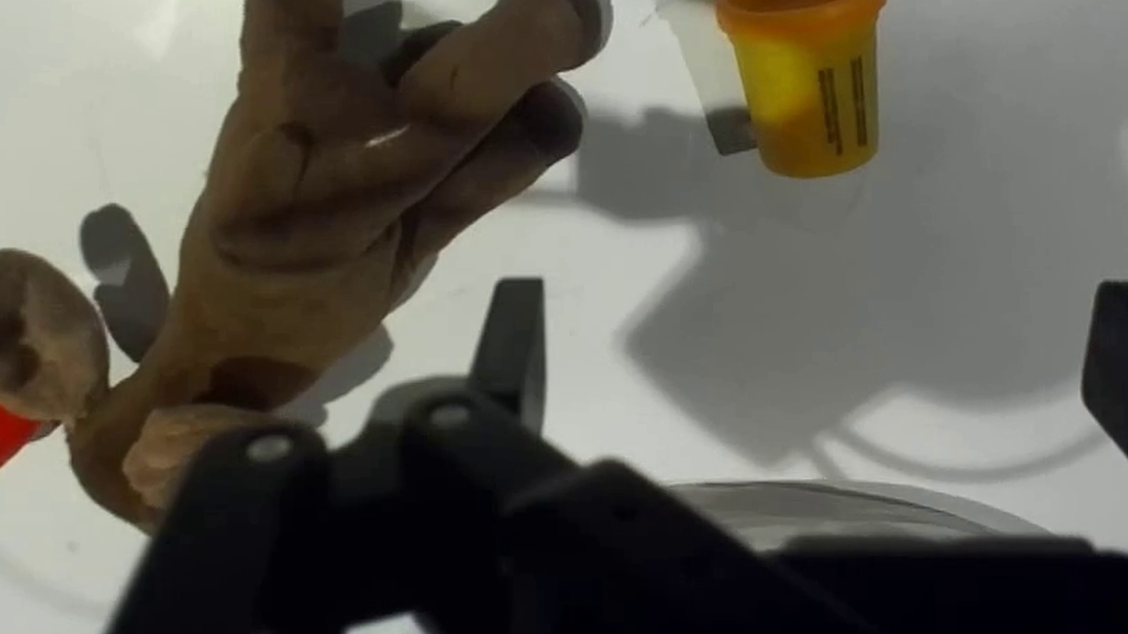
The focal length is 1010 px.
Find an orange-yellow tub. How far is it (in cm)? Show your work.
Location: (810, 86)
Edge pixels: (738, 68), (875, 68)
Span in pixels = 875 − 738 = 137 px
Actual span ≈ 4.0 cm
Depth = focal length × actual span / span in pixels = 1010 × 4.0 / 137 = 29.5 cm
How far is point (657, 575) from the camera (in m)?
0.084
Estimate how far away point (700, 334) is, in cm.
36.1
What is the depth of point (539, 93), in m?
0.313
